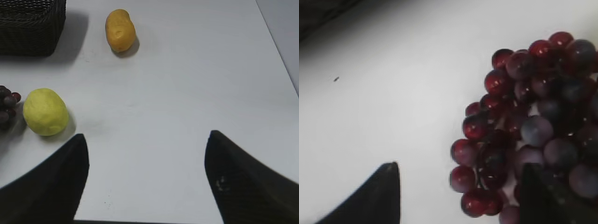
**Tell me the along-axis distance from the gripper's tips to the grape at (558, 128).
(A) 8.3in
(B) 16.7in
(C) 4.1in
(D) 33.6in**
(C) 4.1in

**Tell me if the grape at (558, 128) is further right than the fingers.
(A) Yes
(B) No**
(A) Yes

